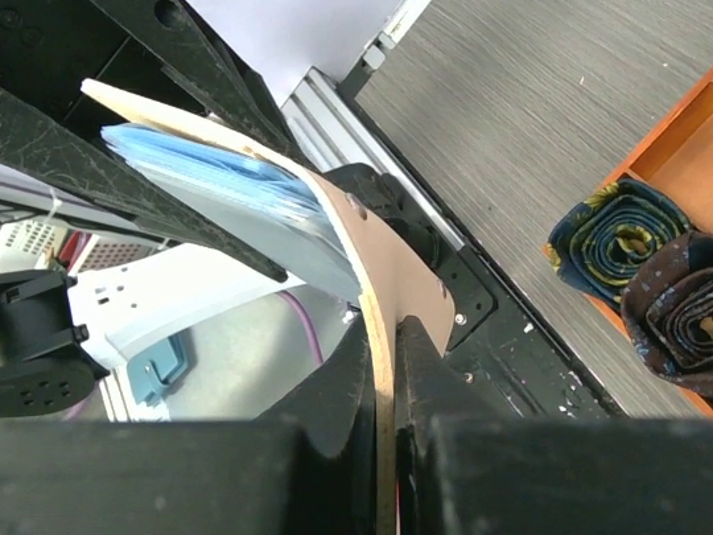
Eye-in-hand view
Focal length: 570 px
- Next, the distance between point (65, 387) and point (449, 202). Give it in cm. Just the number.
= 36
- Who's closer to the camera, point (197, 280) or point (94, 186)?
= point (94, 186)
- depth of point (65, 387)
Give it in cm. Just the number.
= 42
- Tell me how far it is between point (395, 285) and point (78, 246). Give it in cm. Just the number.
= 73
